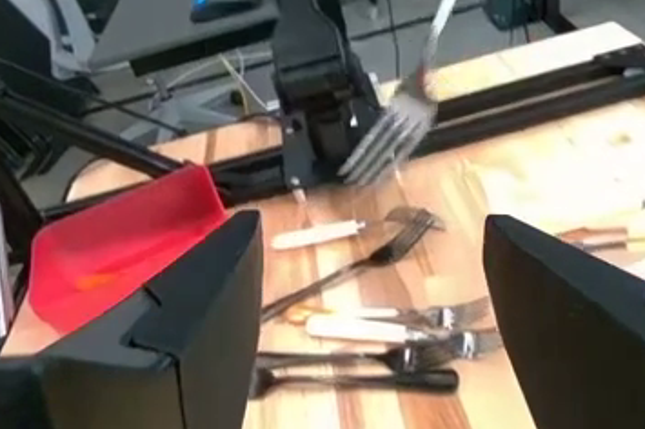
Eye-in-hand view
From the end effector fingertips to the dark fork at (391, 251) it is 17.4 inches.
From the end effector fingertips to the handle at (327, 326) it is 15.7 inches.
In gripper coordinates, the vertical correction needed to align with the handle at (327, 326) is 10.3 inches down.
